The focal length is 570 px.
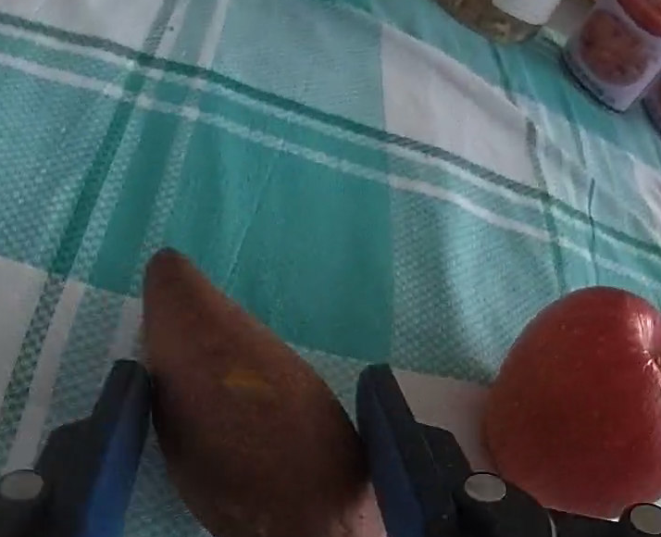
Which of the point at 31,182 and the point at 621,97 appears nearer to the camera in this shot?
the point at 31,182

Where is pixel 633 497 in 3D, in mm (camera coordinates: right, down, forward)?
(86, 64, 134)

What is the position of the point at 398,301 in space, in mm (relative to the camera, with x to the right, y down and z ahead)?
(22, 10, 181)

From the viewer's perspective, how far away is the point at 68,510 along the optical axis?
0.07 metres

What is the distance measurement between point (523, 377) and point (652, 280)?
15.6 cm

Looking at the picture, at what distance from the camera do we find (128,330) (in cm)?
14.0

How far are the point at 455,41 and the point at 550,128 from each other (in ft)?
0.23

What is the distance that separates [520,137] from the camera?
0.862 feet

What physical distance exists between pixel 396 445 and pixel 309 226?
0.10 m

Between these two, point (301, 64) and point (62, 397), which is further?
point (301, 64)

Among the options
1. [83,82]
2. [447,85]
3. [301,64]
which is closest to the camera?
[83,82]

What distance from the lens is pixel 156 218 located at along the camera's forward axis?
0.526 ft

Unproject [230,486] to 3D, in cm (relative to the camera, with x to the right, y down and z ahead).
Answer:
(-1.8, 4.3, 10.4)

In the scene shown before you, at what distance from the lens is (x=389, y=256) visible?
7.44 inches

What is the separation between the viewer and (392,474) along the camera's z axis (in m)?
0.10

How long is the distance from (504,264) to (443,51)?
12.9cm

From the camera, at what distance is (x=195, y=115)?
18.7 centimetres

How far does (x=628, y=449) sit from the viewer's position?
0.425 ft

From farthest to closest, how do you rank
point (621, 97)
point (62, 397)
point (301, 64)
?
point (621, 97), point (301, 64), point (62, 397)

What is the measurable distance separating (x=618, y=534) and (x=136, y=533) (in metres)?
0.10

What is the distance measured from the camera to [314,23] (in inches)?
9.65

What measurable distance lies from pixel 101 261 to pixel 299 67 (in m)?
0.12

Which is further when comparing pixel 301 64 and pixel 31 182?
pixel 301 64
